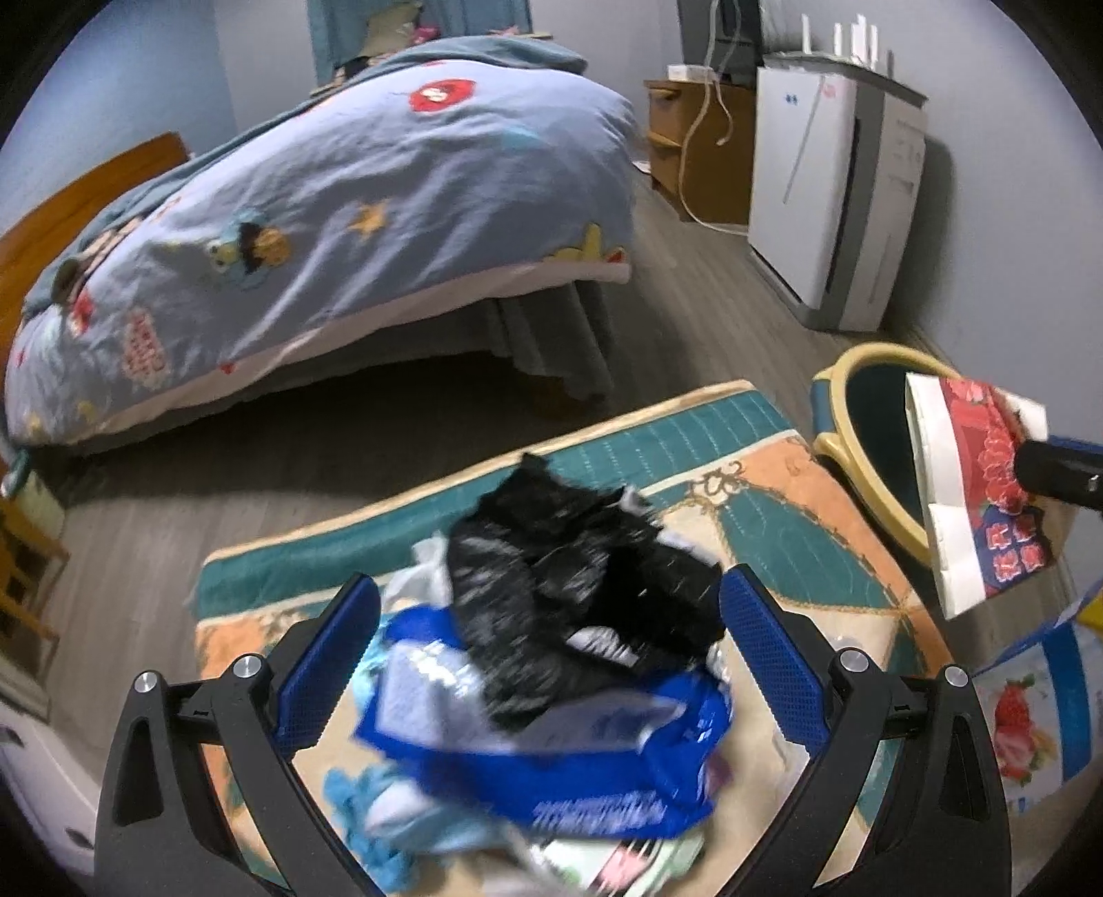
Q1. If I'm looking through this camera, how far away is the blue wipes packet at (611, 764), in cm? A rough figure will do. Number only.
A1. 13

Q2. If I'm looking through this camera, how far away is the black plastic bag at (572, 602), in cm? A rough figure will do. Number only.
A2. 14

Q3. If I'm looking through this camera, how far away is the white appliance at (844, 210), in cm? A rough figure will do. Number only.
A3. 56

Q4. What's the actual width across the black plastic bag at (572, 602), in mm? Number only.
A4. 79

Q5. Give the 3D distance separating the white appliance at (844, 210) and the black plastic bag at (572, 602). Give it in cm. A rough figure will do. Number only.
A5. 86

